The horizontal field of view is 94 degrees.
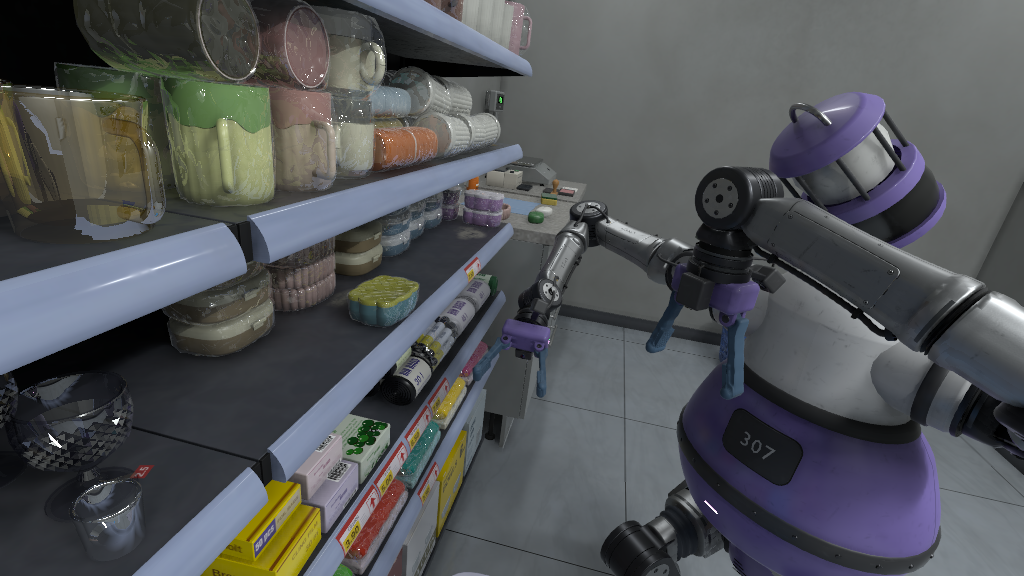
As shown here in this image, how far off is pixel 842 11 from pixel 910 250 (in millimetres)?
1278

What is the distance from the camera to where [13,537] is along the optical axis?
36.0 centimetres

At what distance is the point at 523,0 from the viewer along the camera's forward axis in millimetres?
2550

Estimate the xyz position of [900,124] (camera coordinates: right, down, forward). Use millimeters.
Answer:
(1934, -814, 2377)

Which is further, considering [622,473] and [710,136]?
[710,136]

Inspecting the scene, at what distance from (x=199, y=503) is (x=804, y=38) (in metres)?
2.939

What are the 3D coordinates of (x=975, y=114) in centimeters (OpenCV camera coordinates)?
(223.3, -83.6, 230.0)

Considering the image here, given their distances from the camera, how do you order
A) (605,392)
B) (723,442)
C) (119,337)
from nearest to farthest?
(119,337) → (723,442) → (605,392)

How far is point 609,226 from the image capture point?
3.648 ft

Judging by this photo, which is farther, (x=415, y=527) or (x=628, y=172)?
(x=628, y=172)

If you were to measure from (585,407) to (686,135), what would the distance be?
5.135 ft

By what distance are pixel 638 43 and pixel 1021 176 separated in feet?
6.512

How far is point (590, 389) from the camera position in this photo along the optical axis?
231.2 cm

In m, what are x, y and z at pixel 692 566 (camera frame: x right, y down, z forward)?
(0.548, 0.846, 1.450)

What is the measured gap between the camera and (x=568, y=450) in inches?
74.00

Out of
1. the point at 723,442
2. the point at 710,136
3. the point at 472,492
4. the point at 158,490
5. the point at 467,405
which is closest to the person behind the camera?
the point at 158,490

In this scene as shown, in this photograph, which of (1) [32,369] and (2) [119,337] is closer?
(1) [32,369]

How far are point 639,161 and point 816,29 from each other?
3.304ft

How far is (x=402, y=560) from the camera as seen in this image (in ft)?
3.490

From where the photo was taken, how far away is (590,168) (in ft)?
9.064

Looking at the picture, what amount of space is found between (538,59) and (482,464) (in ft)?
6.936

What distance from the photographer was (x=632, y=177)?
2.730 m

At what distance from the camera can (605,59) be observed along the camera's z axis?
256.0 cm
